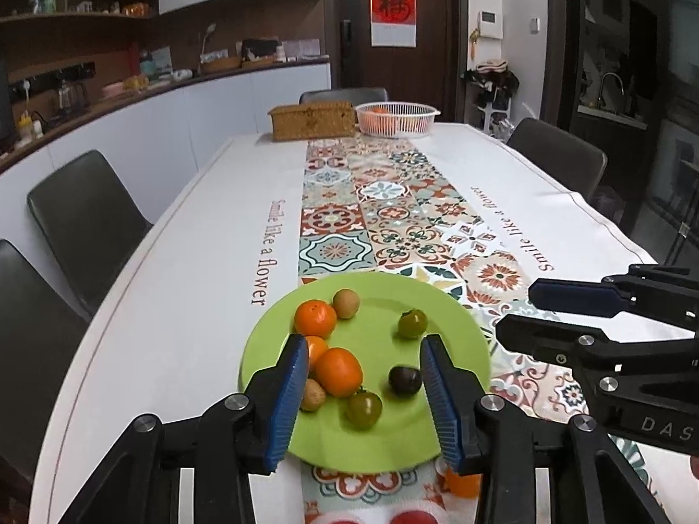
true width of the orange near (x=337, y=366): 0.040 m
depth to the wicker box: 0.894 m
